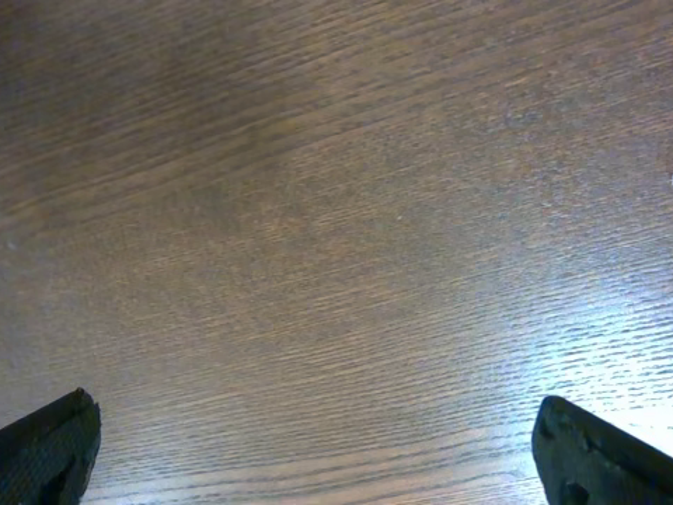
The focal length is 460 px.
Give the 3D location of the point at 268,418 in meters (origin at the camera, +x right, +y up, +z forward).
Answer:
(-0.033, -0.080, 0.217)

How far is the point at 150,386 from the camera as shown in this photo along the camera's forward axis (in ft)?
0.720

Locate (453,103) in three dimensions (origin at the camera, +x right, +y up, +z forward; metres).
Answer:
(0.048, 0.061, 0.187)

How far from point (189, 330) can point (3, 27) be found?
162mm

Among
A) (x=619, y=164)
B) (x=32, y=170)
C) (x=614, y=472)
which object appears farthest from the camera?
(x=32, y=170)

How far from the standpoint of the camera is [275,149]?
19.6 centimetres

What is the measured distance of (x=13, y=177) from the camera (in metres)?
0.208

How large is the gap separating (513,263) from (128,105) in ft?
0.597

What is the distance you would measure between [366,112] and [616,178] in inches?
4.09

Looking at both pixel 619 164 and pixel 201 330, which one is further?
pixel 201 330

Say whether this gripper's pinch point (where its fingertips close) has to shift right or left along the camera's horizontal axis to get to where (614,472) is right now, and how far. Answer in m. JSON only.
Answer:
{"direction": "right", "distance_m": 0.048}

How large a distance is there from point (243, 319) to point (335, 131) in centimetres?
9.4

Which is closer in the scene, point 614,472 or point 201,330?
point 614,472

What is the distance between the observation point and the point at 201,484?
22.6 cm

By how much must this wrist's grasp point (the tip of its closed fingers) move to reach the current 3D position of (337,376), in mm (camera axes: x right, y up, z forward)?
(5, -23, 116)

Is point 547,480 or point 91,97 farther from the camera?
point 91,97

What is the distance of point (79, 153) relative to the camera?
0.204 meters

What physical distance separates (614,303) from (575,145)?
68 mm

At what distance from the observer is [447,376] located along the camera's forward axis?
0.206 metres

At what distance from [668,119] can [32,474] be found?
0.228m

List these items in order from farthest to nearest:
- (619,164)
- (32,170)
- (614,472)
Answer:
(32,170) > (619,164) > (614,472)

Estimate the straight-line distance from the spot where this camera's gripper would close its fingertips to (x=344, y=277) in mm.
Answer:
111

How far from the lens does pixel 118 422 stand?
22.4 centimetres

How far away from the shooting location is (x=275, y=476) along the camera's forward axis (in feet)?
0.727

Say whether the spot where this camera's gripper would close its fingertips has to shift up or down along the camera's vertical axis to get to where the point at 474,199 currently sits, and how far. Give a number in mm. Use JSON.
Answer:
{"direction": "up", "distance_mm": 57}

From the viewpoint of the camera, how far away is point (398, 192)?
19.5 cm

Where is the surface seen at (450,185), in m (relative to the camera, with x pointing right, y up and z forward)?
(0.048, 0.028, 0.193)
